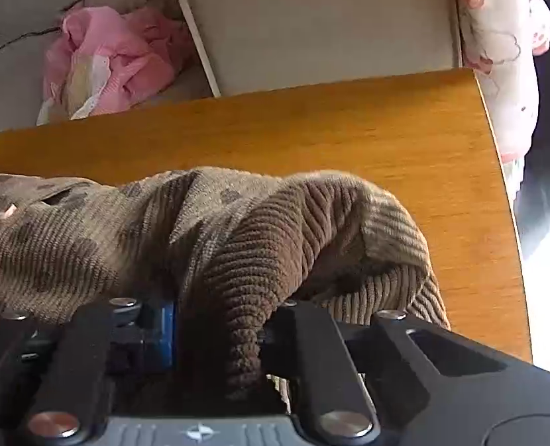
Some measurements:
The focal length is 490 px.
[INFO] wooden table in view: Yep.
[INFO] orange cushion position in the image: Not found.
